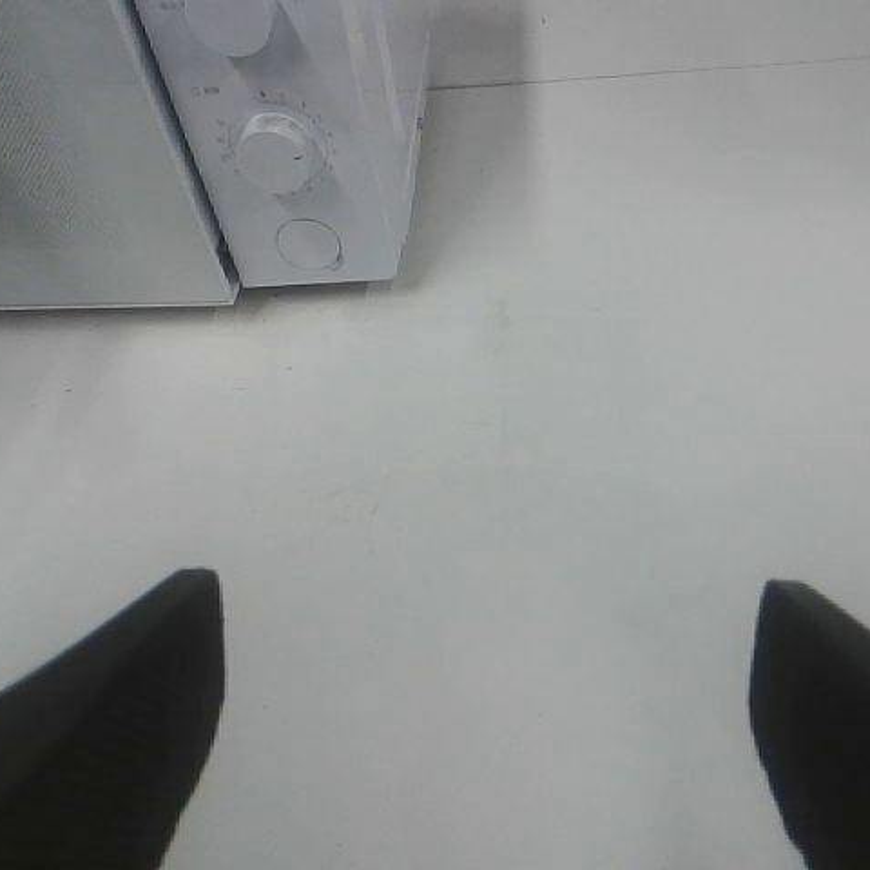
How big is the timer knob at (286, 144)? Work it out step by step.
True size ≈ 3.8 cm
Edge pixels: (254, 182), (304, 124)
Size in pixels = √((304 - 254)² + (182 - 124)²) = 77 px
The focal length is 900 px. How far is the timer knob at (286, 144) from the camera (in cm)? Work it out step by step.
Distance = focal length · true size / size in pixels = 900 · 3.8 / 77 = 44.4 cm
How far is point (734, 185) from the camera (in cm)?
57.3
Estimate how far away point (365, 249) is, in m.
0.498
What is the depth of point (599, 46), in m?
0.701
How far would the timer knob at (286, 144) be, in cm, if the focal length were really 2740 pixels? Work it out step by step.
Distance = focal length · true size / size in pixels = 2740 · 3.8 / 77 = 135.2 cm
